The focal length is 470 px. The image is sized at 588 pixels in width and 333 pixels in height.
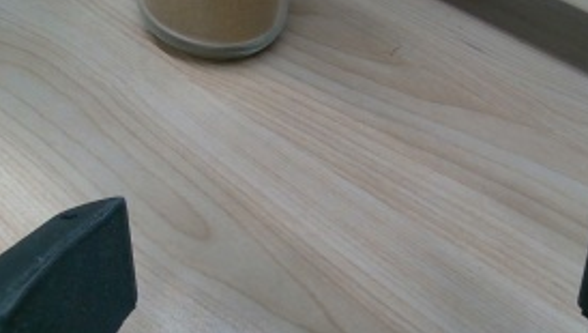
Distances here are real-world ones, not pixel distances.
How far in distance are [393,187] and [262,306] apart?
40 mm

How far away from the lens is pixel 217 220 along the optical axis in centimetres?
8.6

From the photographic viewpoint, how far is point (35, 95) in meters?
0.099

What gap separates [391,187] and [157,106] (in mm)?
53

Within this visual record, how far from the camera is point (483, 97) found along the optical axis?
129mm

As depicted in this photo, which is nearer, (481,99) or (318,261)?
(318,261)

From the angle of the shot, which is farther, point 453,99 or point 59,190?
point 453,99

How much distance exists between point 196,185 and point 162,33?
45 millimetres

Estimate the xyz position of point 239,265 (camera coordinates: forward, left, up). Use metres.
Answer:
(0.080, 0.009, -0.017)

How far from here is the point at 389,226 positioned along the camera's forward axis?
0.092 m

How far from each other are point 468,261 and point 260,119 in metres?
0.054

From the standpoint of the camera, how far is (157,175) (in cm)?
9.0

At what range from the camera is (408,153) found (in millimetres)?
107

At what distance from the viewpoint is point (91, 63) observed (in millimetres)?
108

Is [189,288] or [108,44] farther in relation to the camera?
[108,44]

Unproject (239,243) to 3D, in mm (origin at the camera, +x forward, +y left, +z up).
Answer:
(83, 10, -14)

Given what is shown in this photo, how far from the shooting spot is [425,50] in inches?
5.51

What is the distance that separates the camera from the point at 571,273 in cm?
9.2

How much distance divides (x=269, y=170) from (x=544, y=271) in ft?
0.194

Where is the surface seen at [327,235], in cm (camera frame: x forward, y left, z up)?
(8.8, -0.6, -1.3)

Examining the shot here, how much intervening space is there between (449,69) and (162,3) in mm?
80

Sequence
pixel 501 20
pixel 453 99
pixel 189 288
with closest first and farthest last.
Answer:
pixel 189 288 → pixel 453 99 → pixel 501 20

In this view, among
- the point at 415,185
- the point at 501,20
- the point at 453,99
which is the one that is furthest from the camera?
the point at 501,20
